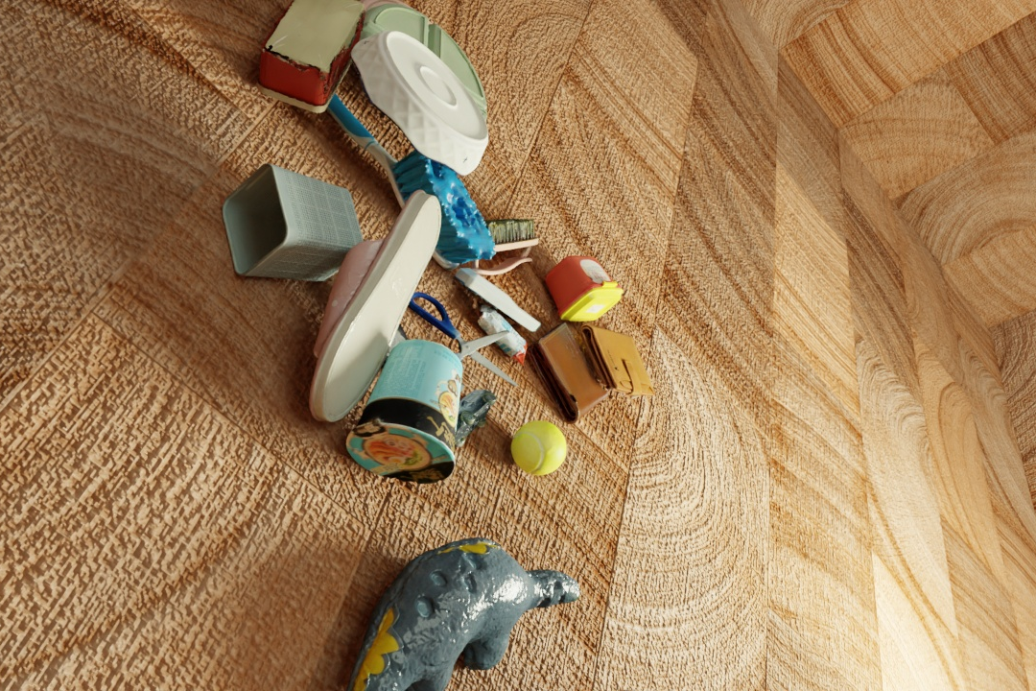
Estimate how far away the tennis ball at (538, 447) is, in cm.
104.8
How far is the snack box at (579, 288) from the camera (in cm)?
126.1
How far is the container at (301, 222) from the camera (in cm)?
90.7
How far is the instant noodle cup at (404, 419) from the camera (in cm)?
89.1
